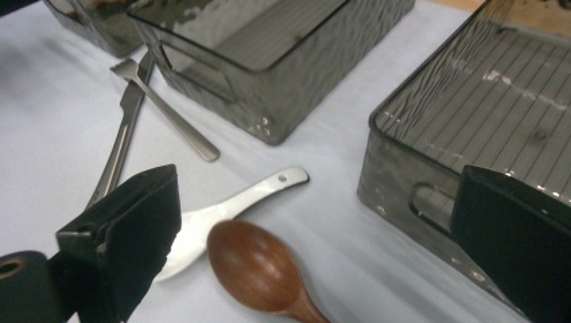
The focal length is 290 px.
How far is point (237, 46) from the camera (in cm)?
32.0
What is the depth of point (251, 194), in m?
0.20
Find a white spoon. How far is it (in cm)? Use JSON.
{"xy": [234, 207], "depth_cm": 19.6}
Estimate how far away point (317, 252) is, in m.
0.19
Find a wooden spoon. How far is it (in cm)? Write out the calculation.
Pixel: (260, 273)
Edge pixels: (230, 295), (295, 261)
Span in the image = √((295 - 230)² + (295 - 261)²) = 73 px
Actual span ≈ 4.2 cm
Distance = focal length · actual span / span in the image = 290 · 4.2 / 73 = 16.7 cm
